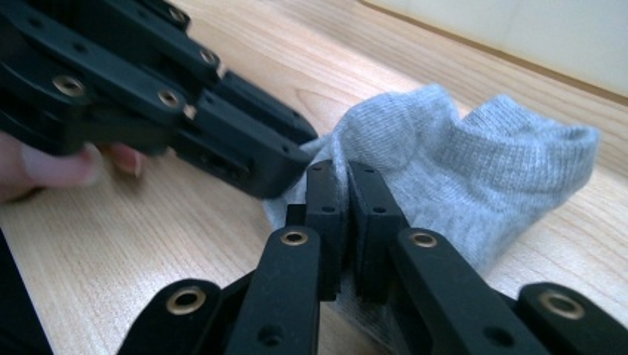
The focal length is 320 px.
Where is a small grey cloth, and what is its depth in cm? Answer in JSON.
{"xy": [483, 170], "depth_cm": 8.2}
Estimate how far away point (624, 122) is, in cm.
13.5
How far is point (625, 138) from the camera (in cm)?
13.0
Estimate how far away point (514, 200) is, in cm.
8.1
